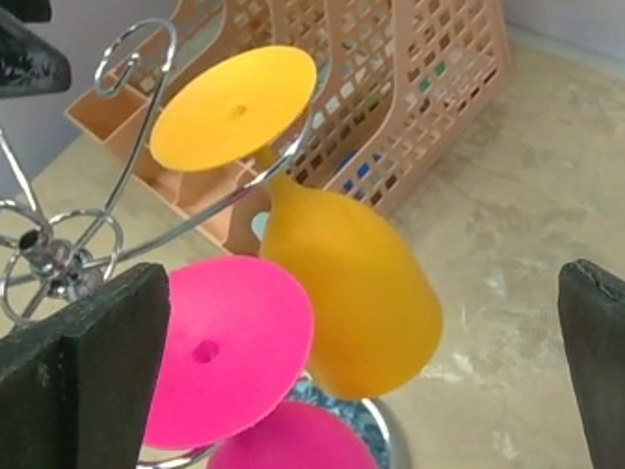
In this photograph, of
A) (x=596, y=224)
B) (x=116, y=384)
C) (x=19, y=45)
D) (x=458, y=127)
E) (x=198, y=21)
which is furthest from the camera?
(x=198, y=21)

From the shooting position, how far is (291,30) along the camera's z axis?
2.321ft

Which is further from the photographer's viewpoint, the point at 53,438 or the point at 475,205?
the point at 475,205

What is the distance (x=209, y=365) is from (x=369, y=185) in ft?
1.326

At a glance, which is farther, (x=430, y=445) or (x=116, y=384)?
(x=430, y=445)

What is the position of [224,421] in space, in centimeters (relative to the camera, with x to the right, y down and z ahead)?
(-2.6, 5.6, 22.6)

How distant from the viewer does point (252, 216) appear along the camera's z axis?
66.2cm

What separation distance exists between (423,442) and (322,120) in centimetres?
30.0

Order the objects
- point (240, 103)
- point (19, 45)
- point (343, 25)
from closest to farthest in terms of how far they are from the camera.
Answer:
point (19, 45) → point (240, 103) → point (343, 25)

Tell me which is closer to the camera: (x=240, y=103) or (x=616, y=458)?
(x=616, y=458)

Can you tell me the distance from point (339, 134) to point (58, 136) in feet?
1.257

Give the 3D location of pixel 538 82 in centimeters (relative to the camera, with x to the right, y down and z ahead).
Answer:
(22.1, -14.8, 69.3)

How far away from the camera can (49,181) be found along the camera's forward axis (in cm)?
86.1

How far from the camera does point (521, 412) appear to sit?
53.4 cm

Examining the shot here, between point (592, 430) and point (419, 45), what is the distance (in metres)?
0.500

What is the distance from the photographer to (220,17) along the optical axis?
0.819 meters

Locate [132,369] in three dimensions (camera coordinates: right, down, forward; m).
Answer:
(-0.031, 0.023, 0.131)

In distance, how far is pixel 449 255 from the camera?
0.625 metres

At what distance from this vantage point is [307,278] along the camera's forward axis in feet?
1.105

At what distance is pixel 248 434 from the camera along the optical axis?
290 millimetres

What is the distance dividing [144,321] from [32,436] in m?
0.044

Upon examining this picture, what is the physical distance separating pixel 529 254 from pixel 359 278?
12.01 inches

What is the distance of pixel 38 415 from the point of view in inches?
3.76
